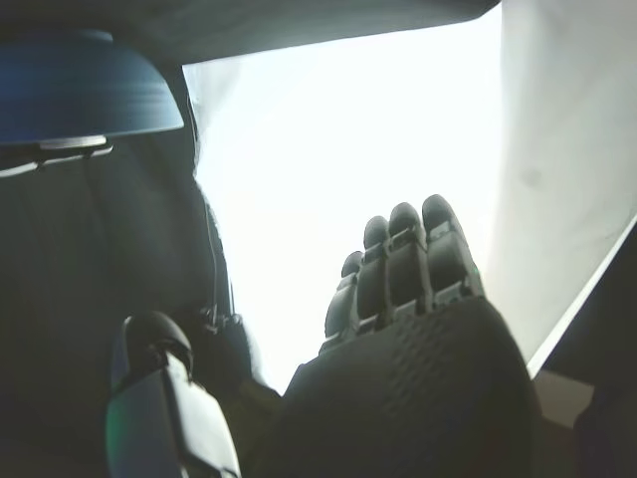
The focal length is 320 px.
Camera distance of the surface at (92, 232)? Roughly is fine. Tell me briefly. I'd estimate 0.54 m.
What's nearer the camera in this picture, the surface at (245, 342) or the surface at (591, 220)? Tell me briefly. The surface at (591, 220).
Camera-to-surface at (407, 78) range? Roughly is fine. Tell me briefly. The camera is 0.29 m from the surface at (407, 78).
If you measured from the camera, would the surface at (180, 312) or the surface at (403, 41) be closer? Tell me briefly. It looks like the surface at (403, 41) is nearer.
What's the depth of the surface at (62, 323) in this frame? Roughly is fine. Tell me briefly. I'd estimate 0.52 m.
